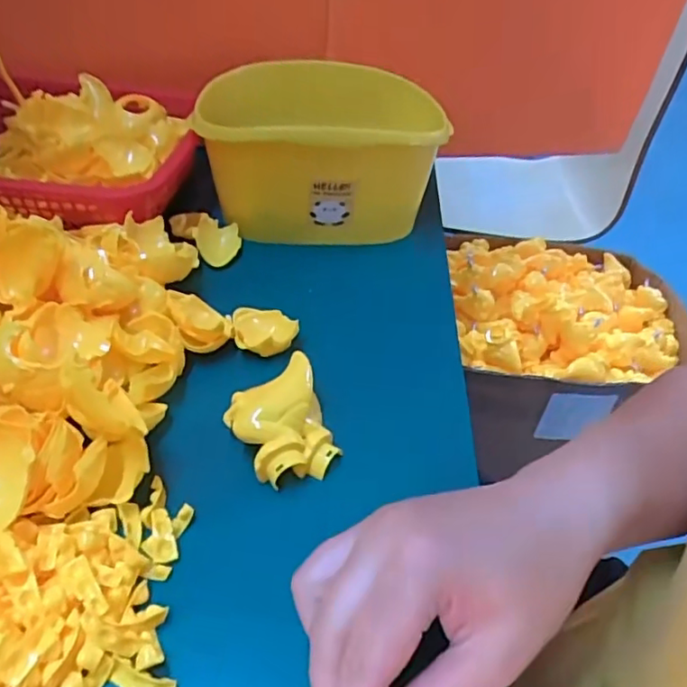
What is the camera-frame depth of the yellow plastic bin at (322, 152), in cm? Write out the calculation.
Opposite edges: (191, 126), (452, 126)
Actual size across the line of sight ≈ 23.2 cm
Size in pixels = 452 - 191 = 261 px
Focal length ≈ 590 px
Depth = focal length · actual size / size in pixels = 590 · 23.2 / 261 = 52.4 cm
